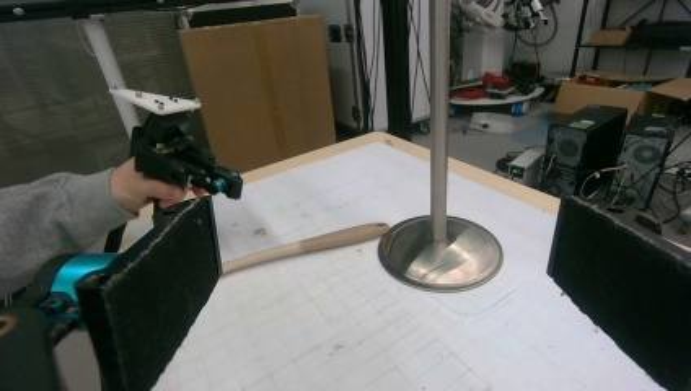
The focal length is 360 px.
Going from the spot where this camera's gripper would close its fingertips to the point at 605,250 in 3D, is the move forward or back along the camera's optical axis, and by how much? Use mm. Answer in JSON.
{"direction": "back", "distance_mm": 40}

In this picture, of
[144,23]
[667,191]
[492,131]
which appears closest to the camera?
[667,191]

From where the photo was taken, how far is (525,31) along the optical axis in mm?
3484

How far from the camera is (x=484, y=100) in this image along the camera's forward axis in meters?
3.097

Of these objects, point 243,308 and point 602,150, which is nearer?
point 243,308

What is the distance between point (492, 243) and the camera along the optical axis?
424 mm

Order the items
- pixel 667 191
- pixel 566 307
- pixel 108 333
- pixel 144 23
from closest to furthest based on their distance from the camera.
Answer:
pixel 108 333 < pixel 566 307 < pixel 667 191 < pixel 144 23

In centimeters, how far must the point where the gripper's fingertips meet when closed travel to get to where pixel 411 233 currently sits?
35.6

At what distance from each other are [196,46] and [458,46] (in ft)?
8.375

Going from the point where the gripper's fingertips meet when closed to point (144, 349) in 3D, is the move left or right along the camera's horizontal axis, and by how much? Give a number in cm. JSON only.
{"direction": "left", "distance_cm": 4.3}

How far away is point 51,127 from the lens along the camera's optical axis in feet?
7.603

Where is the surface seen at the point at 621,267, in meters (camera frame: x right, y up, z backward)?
(0.054, -0.014, -0.069)

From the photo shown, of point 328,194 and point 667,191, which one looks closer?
point 328,194

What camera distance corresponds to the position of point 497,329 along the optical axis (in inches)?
12.70

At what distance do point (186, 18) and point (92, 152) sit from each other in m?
1.306

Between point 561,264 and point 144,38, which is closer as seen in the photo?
point 561,264

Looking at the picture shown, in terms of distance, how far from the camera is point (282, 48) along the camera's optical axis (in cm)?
190.4

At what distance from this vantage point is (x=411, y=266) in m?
0.405

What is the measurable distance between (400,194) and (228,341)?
331 millimetres

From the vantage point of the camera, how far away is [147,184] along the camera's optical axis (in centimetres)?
41.7

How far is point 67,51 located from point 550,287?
289.1 centimetres

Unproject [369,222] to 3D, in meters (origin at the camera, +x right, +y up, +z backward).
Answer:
(0.034, -0.039, -0.504)

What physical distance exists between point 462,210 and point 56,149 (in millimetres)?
2837

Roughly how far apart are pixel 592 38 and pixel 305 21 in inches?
98.84

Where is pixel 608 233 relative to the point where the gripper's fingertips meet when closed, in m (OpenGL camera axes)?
(0.044, -0.001, 0.041)

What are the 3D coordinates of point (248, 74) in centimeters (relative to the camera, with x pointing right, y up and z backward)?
(-50.8, 63.5, -185.8)

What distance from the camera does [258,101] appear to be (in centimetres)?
193.3
